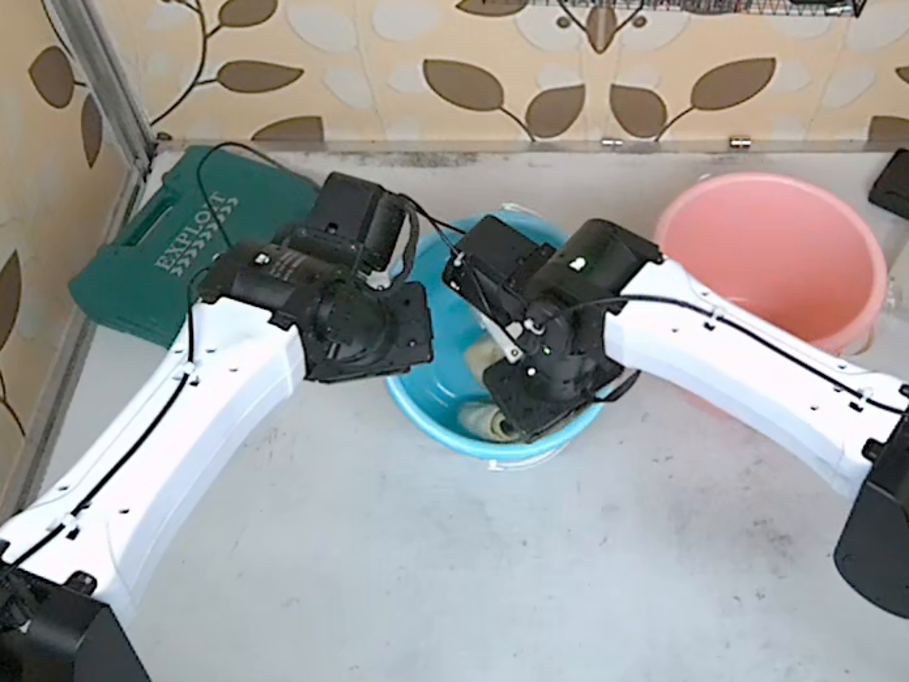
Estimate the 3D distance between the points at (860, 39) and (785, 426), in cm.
71.7
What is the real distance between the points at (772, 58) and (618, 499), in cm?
56.5
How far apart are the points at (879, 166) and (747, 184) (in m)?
0.333
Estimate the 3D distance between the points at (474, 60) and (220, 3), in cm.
29.9
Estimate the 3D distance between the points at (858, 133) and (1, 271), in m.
1.014
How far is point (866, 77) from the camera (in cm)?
118.6
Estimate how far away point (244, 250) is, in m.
0.584
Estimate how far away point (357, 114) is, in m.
1.233
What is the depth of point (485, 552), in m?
0.901
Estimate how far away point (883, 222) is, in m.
1.144
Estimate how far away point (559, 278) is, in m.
0.618
